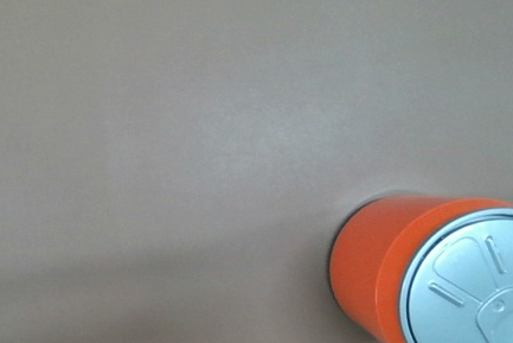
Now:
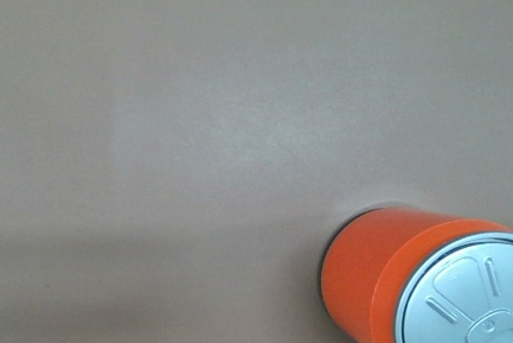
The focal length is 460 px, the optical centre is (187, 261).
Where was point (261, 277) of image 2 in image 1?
[269, 280]
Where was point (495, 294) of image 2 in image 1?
[501, 272]
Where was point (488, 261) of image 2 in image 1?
[489, 239]
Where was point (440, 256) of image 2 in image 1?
[437, 240]
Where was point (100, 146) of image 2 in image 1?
[97, 171]
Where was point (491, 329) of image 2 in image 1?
[501, 308]
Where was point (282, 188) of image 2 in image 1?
[280, 189]
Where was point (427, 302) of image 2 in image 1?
[429, 287]
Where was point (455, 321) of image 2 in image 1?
[462, 303]
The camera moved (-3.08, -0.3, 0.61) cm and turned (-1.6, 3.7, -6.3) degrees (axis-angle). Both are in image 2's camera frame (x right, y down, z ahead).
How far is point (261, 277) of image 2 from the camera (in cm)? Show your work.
Match in image 1: (269, 280)
Lens distortion: small
Without the rotation = (269, 280) rotated by (1.6, -3.7, 6.3) degrees = (237, 274)
Disparity in x = 237 - 261 = -24 px
Pixels from centre = 237 - 187 = 50 px
Depth = (focal length * move right - pixels from centre * move ahead) / disparity = (460 * (-3.08) - 50 * 0.61) / (-24) = (-1416.8 - 30.5) / (-24) = -1447.3 / (-24) = 60.3 cm
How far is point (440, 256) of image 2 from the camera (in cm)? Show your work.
Match in image 1: (437, 240)
Lens distortion: small
Without the rotation = (437, 240) rotated by (1.6, -3.7, 6.3) degrees = (401, 253)
Disparity in x = 401 - 440 = -39 px
Pixels from centre = 401 - 187 = 214 px
Depth = (focal length * move right - pixels from centre * move ahead) / disparity = (460 * (-3.08) - 214 * 0.61) / (-39) = (-1416.8 - 130.54) / (-39) = -1547.34 / (-39) = 39.7 cm
